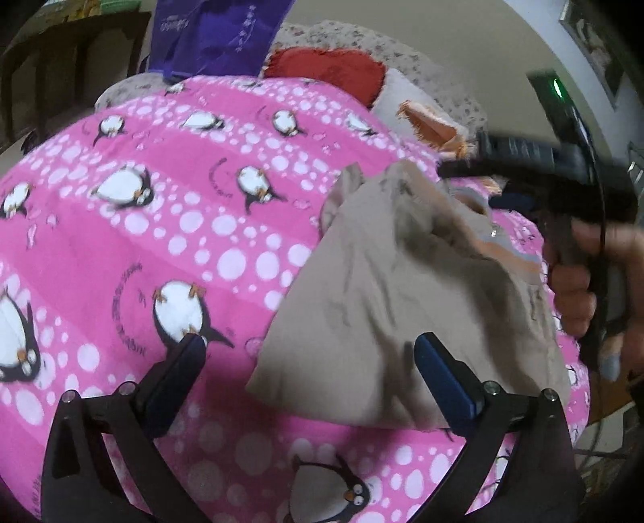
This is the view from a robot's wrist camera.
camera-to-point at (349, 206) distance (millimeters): 177
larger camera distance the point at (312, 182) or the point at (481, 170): point at (312, 182)
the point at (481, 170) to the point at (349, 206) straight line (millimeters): 99
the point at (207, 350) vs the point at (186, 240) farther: point at (186, 240)
